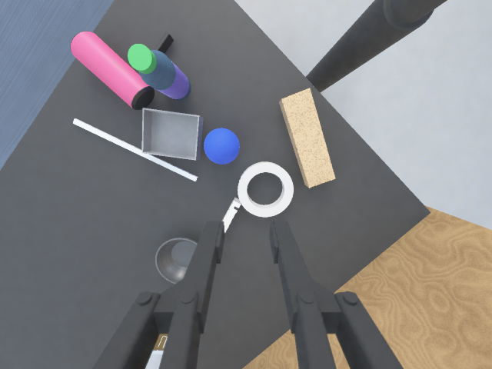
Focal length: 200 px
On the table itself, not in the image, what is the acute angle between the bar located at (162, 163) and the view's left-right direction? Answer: About 26 deg
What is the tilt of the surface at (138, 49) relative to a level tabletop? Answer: About 0 deg
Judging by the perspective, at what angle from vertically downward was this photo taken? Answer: About 12 deg
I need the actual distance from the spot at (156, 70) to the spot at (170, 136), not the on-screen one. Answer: About 15.0 centimeters
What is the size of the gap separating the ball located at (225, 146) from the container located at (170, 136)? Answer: About 1.3 centimeters
